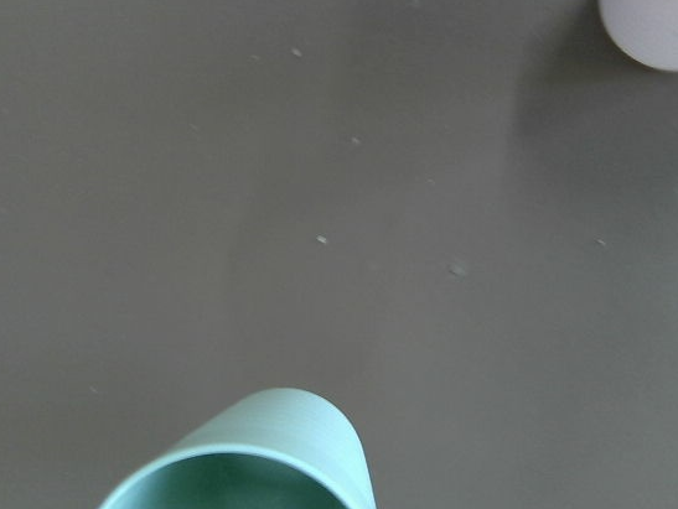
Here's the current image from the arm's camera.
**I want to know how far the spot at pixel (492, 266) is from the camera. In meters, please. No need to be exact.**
0.24 meters.

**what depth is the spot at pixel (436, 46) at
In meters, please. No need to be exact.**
0.24 meters.

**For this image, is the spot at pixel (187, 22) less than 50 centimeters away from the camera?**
Yep.

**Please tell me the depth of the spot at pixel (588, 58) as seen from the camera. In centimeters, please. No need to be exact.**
23 centimeters.

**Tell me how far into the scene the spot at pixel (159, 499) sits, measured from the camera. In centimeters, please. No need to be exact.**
18 centimeters.

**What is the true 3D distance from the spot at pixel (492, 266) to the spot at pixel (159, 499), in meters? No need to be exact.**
0.15 meters.

